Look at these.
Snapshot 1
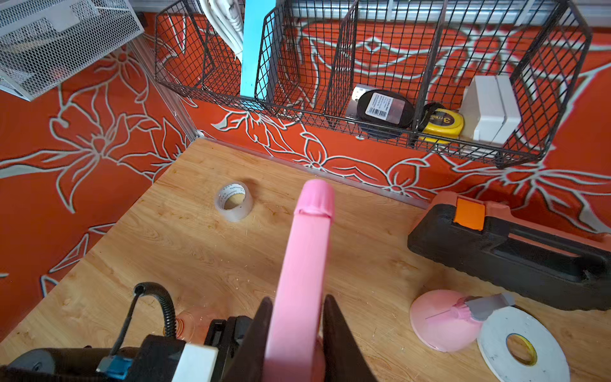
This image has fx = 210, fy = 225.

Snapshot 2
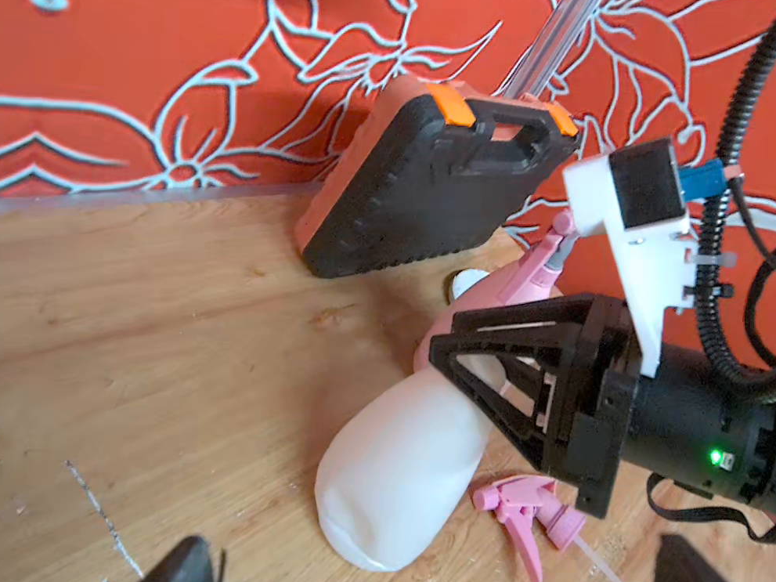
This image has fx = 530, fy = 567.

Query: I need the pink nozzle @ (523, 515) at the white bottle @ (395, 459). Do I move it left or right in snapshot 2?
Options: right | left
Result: left
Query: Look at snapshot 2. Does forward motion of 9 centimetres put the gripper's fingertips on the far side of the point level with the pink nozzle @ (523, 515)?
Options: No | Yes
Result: No
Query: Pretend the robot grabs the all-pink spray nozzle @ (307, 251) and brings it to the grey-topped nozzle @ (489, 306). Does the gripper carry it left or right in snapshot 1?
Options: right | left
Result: right
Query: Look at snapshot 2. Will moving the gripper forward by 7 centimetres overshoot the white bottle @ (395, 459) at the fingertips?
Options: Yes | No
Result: No
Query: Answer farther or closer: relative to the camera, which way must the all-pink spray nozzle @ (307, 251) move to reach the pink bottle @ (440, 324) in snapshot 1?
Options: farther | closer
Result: farther
